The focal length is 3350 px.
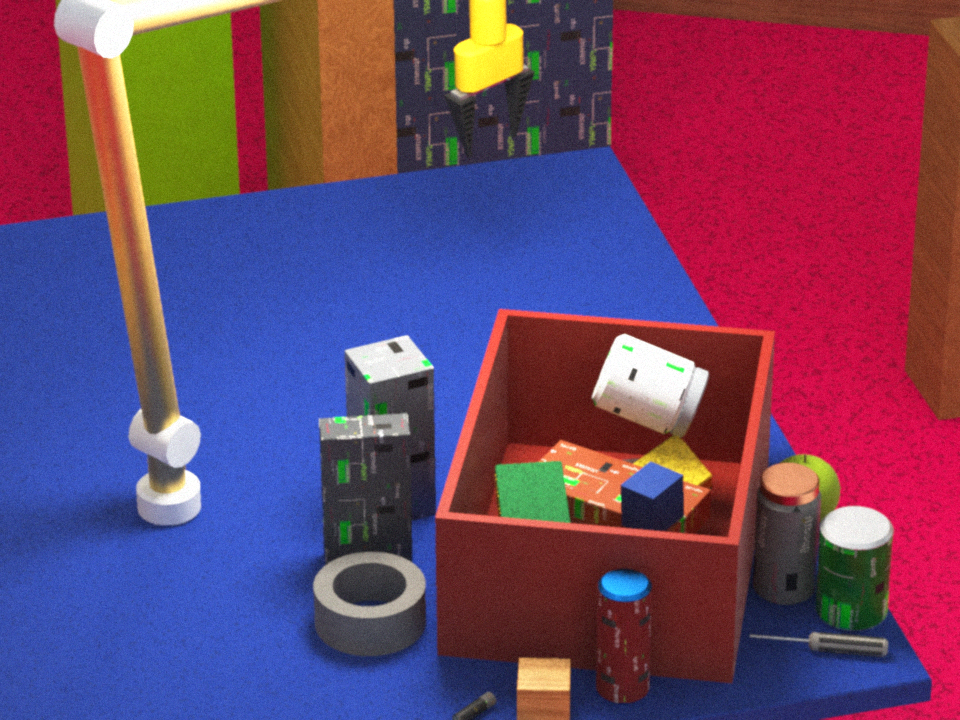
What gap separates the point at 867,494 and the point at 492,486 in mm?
1536

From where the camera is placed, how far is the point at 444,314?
12.972 ft

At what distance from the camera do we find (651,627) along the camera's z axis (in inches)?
131.18

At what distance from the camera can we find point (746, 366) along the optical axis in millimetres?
3612

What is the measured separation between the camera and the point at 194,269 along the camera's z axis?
404.5cm

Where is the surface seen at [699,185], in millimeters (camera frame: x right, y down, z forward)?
(384, -305, 5850)

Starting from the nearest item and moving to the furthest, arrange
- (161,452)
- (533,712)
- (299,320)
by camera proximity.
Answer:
(533,712) < (161,452) < (299,320)

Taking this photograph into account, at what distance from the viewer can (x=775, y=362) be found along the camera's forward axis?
211.03 inches

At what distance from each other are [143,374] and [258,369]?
1.230 ft

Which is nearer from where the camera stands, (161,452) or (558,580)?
(558,580)

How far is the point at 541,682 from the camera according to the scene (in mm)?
3272

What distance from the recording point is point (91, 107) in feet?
10.811

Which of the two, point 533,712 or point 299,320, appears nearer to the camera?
point 533,712

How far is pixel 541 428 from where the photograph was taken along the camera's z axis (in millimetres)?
3698

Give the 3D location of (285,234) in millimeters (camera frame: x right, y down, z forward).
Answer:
(-239, -154, 4115)

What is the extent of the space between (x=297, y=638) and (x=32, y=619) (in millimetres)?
277

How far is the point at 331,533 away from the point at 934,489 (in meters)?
1.782
